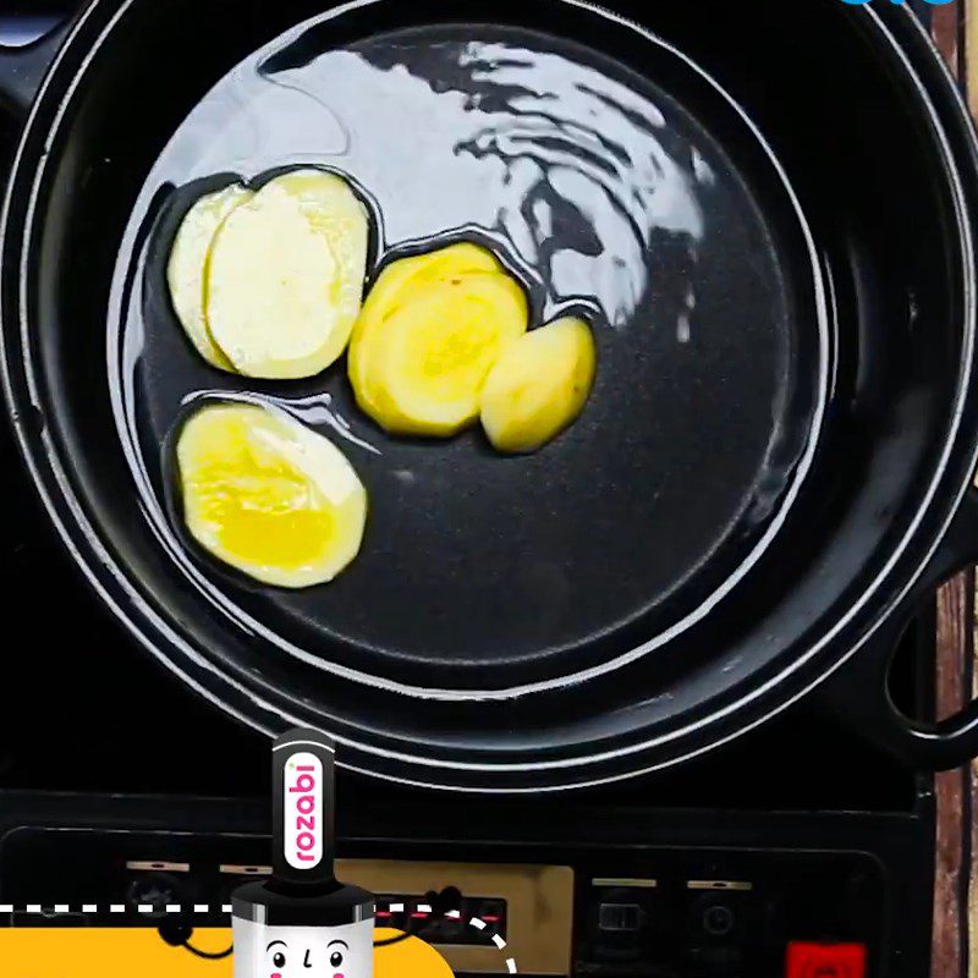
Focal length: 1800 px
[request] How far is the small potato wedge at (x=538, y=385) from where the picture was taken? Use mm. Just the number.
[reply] 515
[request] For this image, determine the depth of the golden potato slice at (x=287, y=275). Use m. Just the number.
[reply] 0.516
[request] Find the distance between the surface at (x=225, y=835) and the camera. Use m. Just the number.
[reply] 0.490
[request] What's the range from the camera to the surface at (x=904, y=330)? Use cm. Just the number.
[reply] 52.7
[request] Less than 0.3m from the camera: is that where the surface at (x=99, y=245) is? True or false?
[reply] false
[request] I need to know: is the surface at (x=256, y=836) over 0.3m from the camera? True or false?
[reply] true
